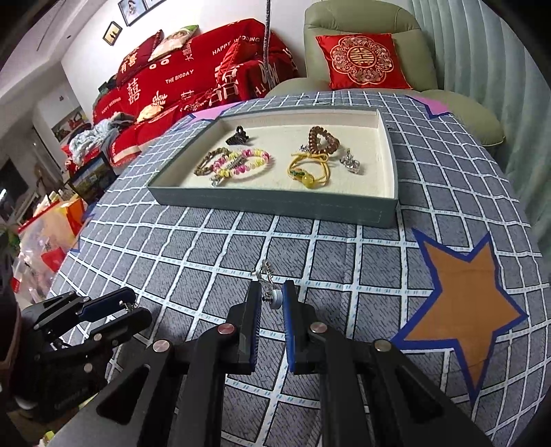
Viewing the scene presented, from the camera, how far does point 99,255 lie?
24.8 cm

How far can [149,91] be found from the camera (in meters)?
1.393

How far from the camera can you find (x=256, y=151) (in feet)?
0.890

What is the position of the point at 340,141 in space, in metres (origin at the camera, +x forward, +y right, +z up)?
(0.262, 0.098, 0.131)

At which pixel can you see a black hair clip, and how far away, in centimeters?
(238, 136), 30.3 centimeters

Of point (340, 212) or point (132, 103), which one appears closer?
point (340, 212)

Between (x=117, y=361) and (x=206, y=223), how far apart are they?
180 millimetres

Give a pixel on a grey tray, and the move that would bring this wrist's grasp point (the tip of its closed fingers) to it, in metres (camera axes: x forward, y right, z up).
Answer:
(276, 203), offset (0.061, 0.004, 0.065)

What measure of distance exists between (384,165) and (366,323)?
0.566 feet

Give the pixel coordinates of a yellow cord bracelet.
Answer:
[310,170]

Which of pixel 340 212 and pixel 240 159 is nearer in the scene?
pixel 340 212

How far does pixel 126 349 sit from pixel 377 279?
23.4 centimetres

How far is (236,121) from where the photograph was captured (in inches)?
13.87

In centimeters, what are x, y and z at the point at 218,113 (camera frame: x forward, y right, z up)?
(49.0, -13.8, 32.6)

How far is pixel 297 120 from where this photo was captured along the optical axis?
313mm

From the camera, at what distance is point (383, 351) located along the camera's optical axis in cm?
6.2

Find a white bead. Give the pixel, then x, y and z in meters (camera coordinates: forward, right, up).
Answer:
[275,297], at (0.124, 0.003, -0.037)

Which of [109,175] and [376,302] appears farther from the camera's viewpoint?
[109,175]

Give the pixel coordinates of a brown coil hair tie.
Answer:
(322, 139)

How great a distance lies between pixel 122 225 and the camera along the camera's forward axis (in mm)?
273

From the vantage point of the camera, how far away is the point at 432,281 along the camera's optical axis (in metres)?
0.127

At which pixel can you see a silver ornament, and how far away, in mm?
(351, 162), 220 mm

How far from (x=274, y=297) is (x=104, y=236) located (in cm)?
31.7
